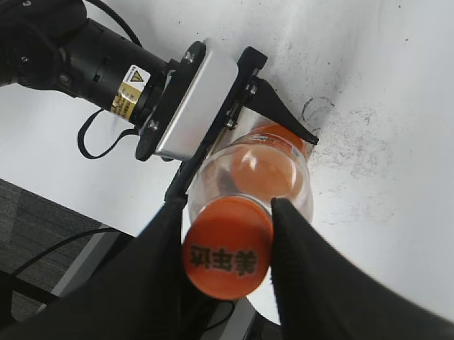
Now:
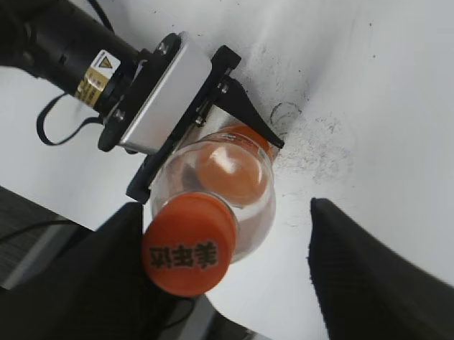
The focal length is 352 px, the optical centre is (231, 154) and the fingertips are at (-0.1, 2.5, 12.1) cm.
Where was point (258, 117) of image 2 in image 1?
[289, 115]
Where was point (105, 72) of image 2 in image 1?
[137, 85]
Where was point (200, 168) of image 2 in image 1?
[235, 171]
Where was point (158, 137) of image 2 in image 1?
[191, 143]
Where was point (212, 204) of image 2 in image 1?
[249, 207]
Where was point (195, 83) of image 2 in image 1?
[223, 88]
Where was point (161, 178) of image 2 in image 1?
[197, 183]
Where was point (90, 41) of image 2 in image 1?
[120, 58]
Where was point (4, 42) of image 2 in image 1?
[42, 68]
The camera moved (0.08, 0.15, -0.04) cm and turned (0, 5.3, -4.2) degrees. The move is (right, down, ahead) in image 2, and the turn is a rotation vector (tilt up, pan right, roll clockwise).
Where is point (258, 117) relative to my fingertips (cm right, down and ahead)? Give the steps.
Match in image 1: (289, 115)
Lens distortion: small
With the camera's turn undone = (289, 115) rotated by (0, -5.3, 4.2) degrees = (259, 119)
Disparity in y = 119 - 117 = 2 px, too small to triangulate
Depth by eye ≈ 28.5 cm
Right of the camera = (x - centre x) × depth / focal length = (258 - 231) × 28.5 / 352 = 2.2 cm
Down from the camera = (y - centre y) × depth / focal length = (117 - 154) × 28.5 / 352 = -3.0 cm
From the fingertips = (right, down, depth) - fingertips = (2.2, -3.0, 28.5) - (-0.1, 2.5, 12.1) = (2.3, -5.5, 16.4) cm
Would closing now pinch that exact spot? no
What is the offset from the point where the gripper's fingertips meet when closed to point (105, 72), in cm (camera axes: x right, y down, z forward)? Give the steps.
Match in image 1: (137, 85)
Lens distortion: small
With the camera's turn undone = (137, 85) rotated by (0, -5.3, 4.2) degrees = (107, 75)
Disparity in y = 75 - 72 = 3 px, too small to triangulate
Depth by eye ≈ 24.0 cm
Right of the camera = (x - centre x) × depth / focal length = (105 - 231) × 24.0 / 352 = -8.6 cm
Down from the camera = (y - centre y) × depth / focal length = (72 - 154) × 24.0 / 352 = -5.6 cm
From the fingertips = (right, down, depth) - fingertips = (-8.6, -5.6, 24.0) - (-0.1, 2.5, 12.1) = (-8.5, -8.1, 11.9) cm
Would closing now pinch that exact spot? no
